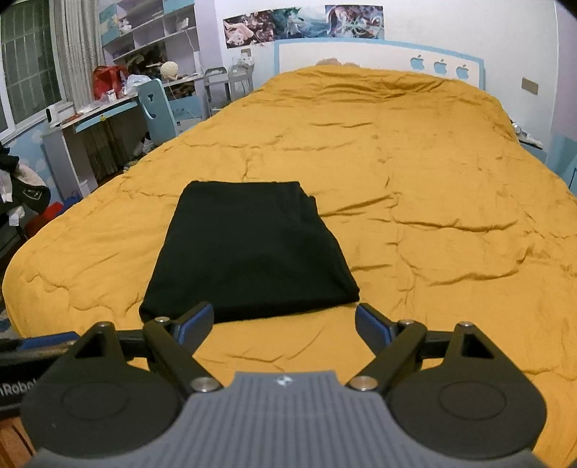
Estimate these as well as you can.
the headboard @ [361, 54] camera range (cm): 151
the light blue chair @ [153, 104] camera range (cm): 115
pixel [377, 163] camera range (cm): 67
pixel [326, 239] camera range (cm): 42
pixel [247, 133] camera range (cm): 94
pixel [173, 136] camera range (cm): 125
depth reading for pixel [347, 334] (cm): 29
